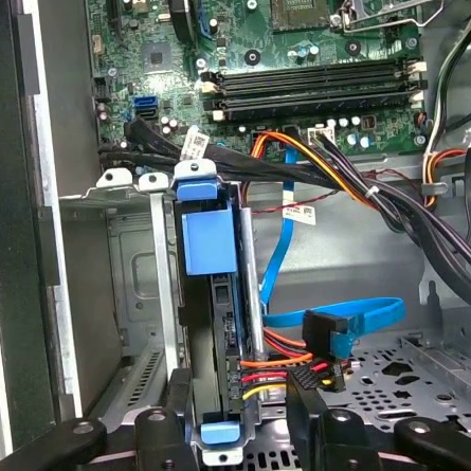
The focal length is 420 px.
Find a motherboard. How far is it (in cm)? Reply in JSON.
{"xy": [236, 52], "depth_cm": 31.4}
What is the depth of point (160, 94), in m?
0.314
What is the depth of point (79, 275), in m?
0.247
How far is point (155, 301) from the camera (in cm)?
33.3
